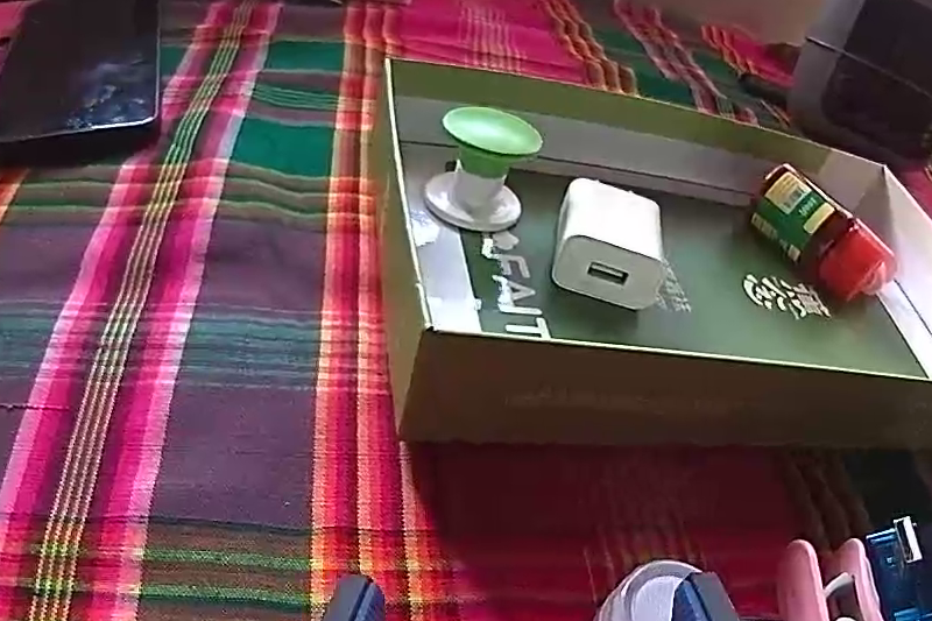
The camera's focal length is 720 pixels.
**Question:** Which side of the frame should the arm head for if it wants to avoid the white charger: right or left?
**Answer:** left

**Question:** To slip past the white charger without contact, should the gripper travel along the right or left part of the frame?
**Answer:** left

